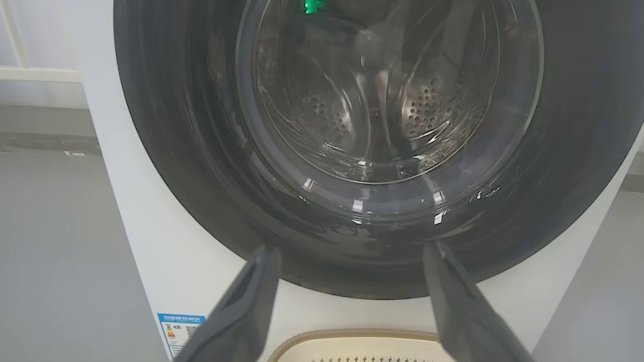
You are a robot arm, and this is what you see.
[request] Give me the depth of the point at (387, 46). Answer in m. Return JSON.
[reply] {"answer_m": 0.36}
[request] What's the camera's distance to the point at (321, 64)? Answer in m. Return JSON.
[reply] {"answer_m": 0.37}
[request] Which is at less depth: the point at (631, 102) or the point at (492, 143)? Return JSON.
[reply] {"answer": "point at (631, 102)"}
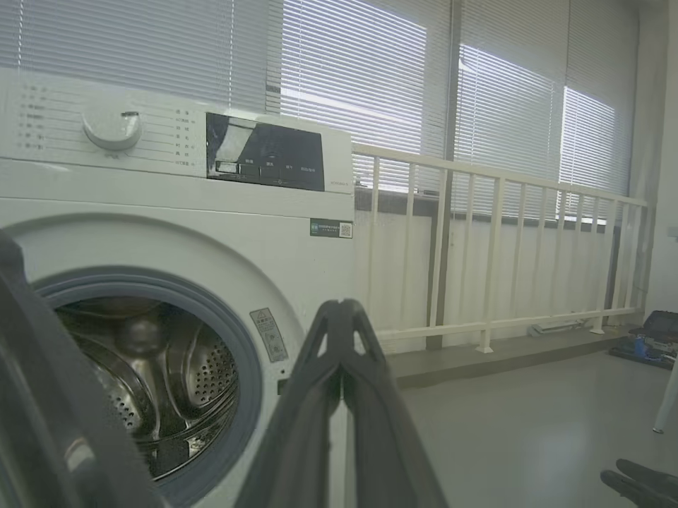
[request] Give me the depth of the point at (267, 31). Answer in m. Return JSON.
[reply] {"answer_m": 1.21}
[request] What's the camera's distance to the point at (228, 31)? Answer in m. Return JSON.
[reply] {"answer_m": 1.16}
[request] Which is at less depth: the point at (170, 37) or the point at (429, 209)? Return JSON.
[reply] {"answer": "point at (170, 37)"}
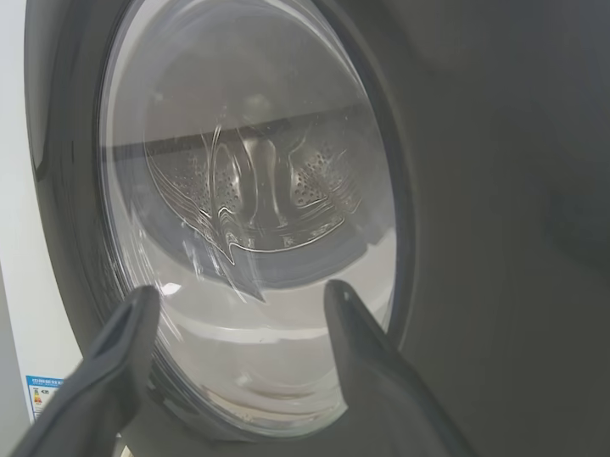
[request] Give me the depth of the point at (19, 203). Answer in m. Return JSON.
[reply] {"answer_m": 0.39}
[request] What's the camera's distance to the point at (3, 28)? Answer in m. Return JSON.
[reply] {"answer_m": 0.32}
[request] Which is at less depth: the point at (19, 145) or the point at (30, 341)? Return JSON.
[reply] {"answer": "point at (19, 145)"}
